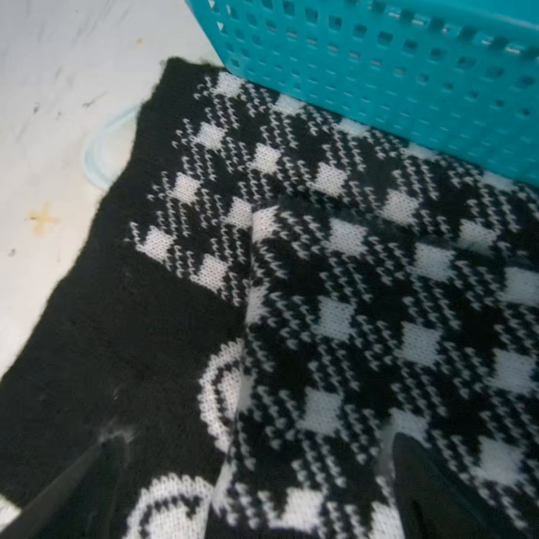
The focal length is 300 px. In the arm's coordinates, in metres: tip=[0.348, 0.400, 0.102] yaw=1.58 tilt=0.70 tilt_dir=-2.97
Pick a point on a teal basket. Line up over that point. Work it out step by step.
Teal basket: pixel (531, 86)
Spot straight below the gripper: (263, 404)
Gap right in the picture ≈ 0.114 m
Gap up in the picture ≈ 0.125 m
Picture right, in the arm's axes = (cos(yaw), sin(yaw)) = (cos(1.58), sin(1.58)) = (-0.009, 1.000)
Picture up, in the arm's axes = (-sin(yaw), cos(yaw)) = (-1.000, -0.009)
Move = gap right × picture right + gap up × picture up = 0.114 × (-0.009, 1.000) + 0.125 × (-1.000, -0.009) = (-0.126, 0.113) m
Goal = tip + move = (0.348, 0.400) + (-0.126, 0.113) = (0.222, 0.513) m
Distance to move = √((-0.126)² + 0.113²) = 0.169 m
Lined up before moving (within 0.02 m)? 0.169 ≥ 0.02, so no
